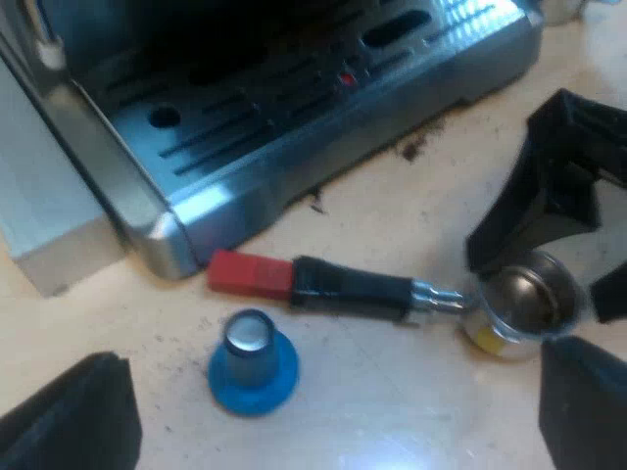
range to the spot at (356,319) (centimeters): 35.7
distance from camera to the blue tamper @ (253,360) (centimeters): 27.7
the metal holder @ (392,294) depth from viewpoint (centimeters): 33.8
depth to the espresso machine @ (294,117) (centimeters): 35.8
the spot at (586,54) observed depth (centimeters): 48.4
